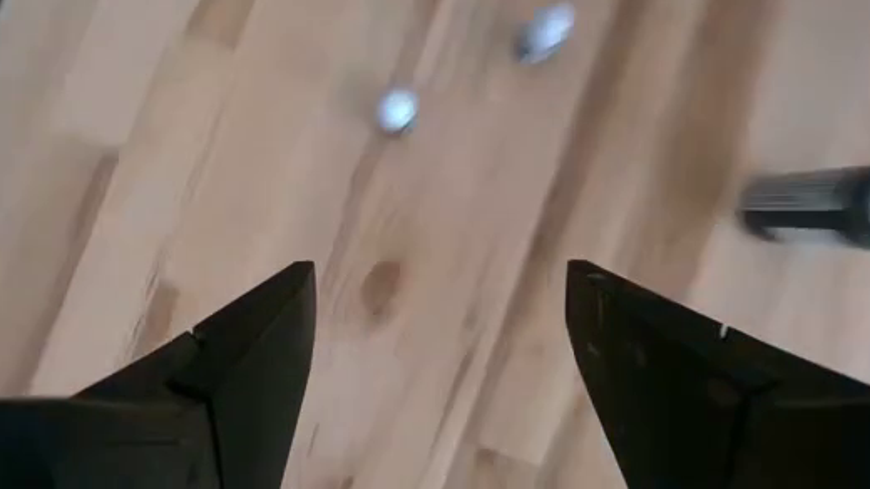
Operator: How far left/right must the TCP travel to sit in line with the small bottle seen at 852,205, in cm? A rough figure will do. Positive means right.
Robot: 17
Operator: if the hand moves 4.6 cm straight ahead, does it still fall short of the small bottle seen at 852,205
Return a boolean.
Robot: True
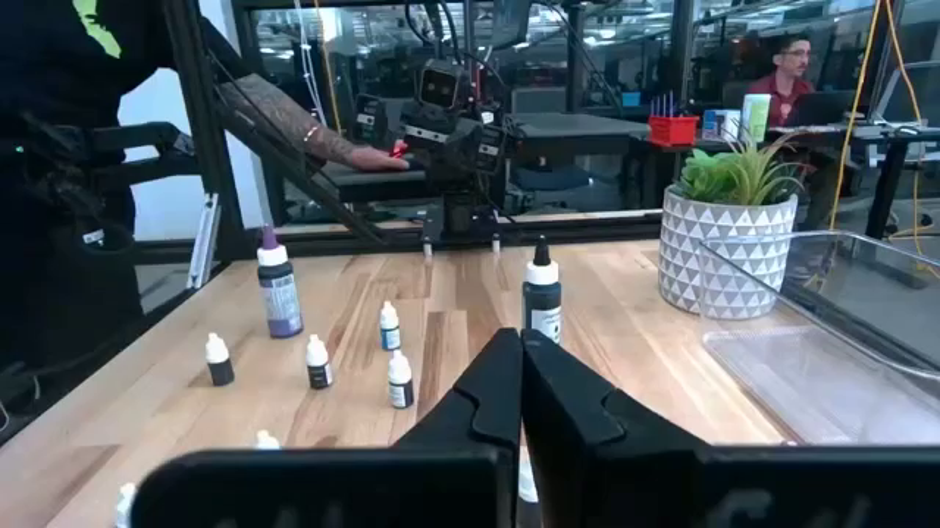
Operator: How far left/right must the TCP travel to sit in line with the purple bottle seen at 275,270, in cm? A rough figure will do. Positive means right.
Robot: -21
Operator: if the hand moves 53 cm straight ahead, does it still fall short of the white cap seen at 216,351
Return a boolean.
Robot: False
